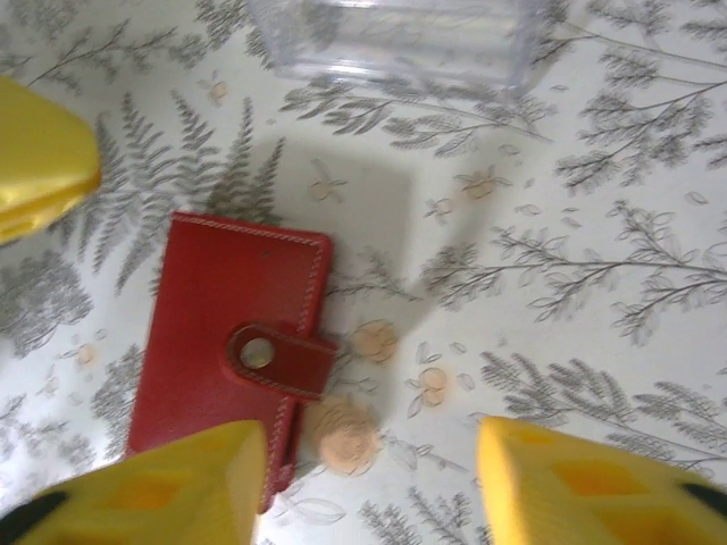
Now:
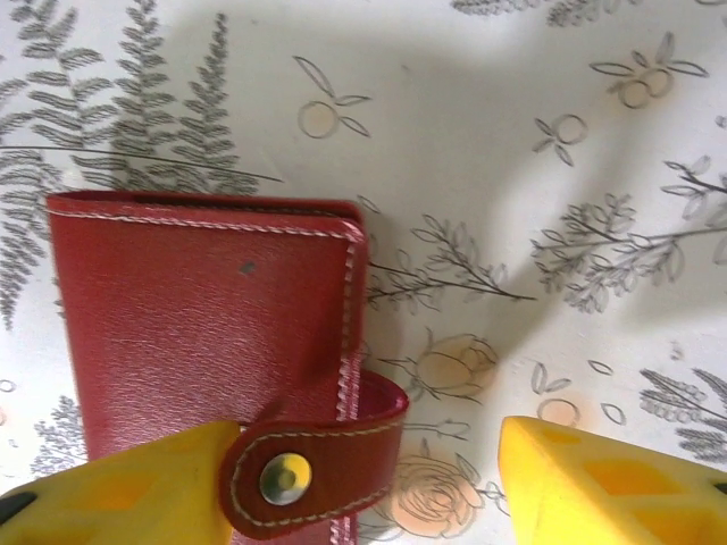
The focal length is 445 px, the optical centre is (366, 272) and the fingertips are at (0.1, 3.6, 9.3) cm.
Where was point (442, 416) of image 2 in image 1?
[362, 375]
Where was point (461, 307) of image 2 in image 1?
[380, 302]
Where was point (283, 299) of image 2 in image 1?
[280, 271]
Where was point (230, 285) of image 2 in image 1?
[254, 261]
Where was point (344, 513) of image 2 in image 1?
[284, 393]
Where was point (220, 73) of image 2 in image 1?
[275, 164]
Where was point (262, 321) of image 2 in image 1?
[266, 282]
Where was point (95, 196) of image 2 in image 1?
[197, 215]
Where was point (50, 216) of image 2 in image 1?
[172, 221]
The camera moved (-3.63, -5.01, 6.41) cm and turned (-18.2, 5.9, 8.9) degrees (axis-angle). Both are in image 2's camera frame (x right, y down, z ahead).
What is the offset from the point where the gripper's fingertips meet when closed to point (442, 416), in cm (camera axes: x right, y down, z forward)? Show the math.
Same point in image 1: (362, 375)
Lens distortion: small
Corrected for the turn = (362, 375) rotated by (18.2, -5.9, -8.9) degrees = (321, 235)
Shift in y = 235 − 416 = -181 px
Pixels from centre = 235 − 272 = -37 px
Depth = (focal length × move down − pixels from centre × move ahead) / shift = (445 × (-5.01) − (-37) × 6.41) / (-181) = (-2229.45 − (-237.17)) / (-181) = -1992.28 / (-181) = 11.0 cm
Right of the camera = (x − centre x) × depth / focal length = (442 − 366) × 11.0 / 445 = 1.9 cm
Down from the camera = (y − centre y) × depth / focal length = (416 − 272) × 11.0 / 445 = 3.6 cm
Offset = (right, down, depth) − fingertips = (1.9, 3.6, 11.0) − (0.1, 3.6, 9.3) = (1.8, 0.0, 1.7) cm
Would the fingertips close on that exact spot? maybe
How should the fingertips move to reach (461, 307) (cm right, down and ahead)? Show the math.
Same point in image 1: (380, 302)
Lens distortion: small
Corrected for the turn = (380, 302) rotated by (18.2, -5.9, -8.9) degrees = (327, 160)
Shift in y = 160 − 307 = -147 px
Pixels from centre = 160 − 272 = -112 px
Depth = (focal length × move down − pixels from centre × move ahead) / shift = (445 × (-5.01) − (-112) × 6.41) / (-147) = (-2229.45 − (-717.92)) / (-147) = -1511.53 / (-147) = 10.3 cm
Right of the camera = (x − centre x) × depth / focal length = (461 − 366) × 10.3 / 445 = 2.2 cm
Down from the camera = (y − centre y) × depth / focal length = (307 − 272) × 10.3 / 445 = 0.8 cm
Offset = (right, down, depth) − fingertips = (2.2, 0.8, 10.3) − (0.1, 3.6, 9.3) = (2.1, -2.8, 1.0) cm
Would the fingertips close on that exact spot? no
